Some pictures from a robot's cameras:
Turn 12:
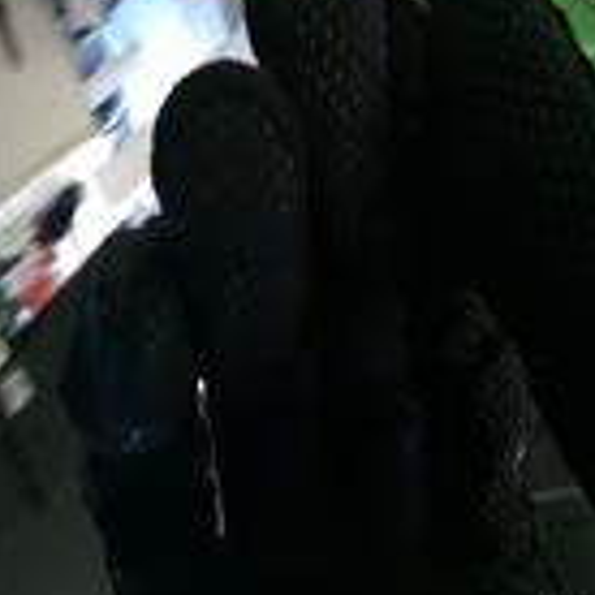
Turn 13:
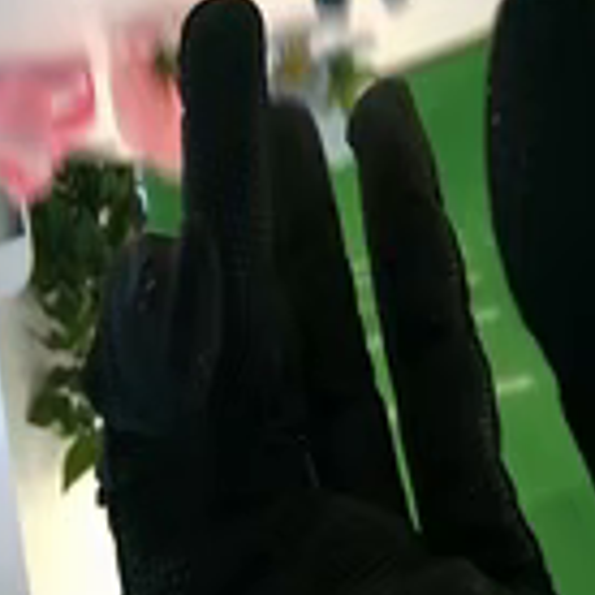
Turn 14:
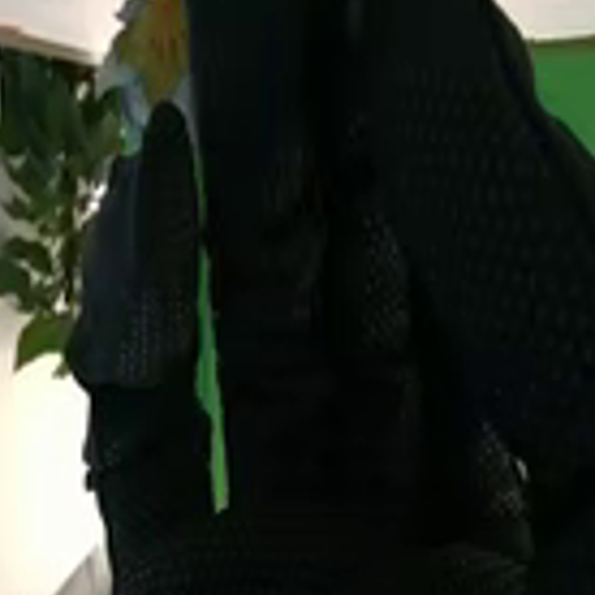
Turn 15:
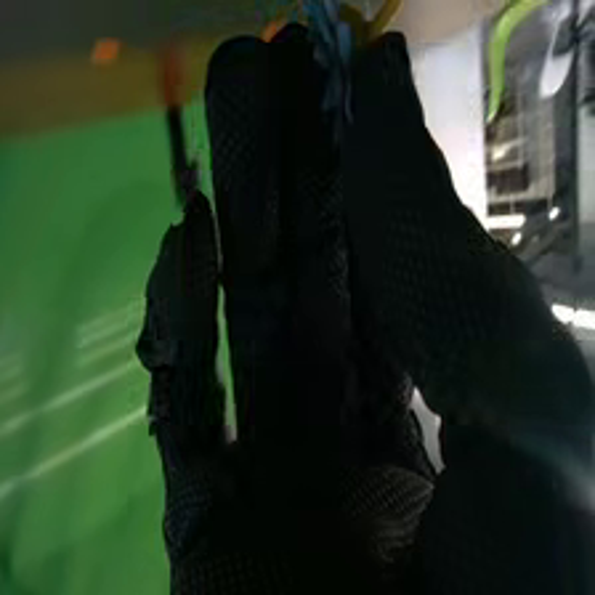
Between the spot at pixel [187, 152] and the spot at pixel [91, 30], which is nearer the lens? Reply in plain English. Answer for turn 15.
I'd say the spot at pixel [91, 30].
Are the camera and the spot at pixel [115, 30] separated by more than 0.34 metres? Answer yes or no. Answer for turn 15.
no
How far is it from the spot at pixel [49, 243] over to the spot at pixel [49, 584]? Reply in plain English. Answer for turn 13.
~1.09 metres
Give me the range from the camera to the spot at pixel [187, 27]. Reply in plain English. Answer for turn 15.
It's roughly 0.25 metres from the lens.
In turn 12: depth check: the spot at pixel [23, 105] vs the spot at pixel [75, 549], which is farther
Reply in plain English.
The spot at pixel [23, 105], it's more distant.
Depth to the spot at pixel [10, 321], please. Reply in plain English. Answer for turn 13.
2.73 metres from the camera.
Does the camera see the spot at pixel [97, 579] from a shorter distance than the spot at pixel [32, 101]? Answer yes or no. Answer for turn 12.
yes
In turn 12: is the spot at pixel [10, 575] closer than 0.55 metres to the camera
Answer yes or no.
no
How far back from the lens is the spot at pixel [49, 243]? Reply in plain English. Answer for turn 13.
Its depth is about 2.81 metres.
